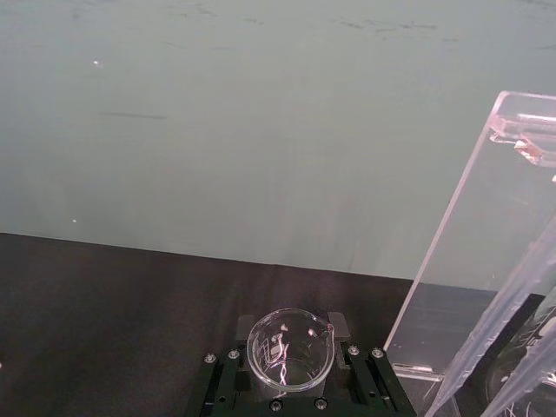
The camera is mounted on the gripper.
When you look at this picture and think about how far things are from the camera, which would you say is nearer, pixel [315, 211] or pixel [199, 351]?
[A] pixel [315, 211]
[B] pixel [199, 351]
[B]
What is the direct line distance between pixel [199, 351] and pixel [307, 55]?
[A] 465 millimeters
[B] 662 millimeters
[A]
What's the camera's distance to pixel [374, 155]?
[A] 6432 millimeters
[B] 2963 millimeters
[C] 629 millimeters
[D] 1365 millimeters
[C]
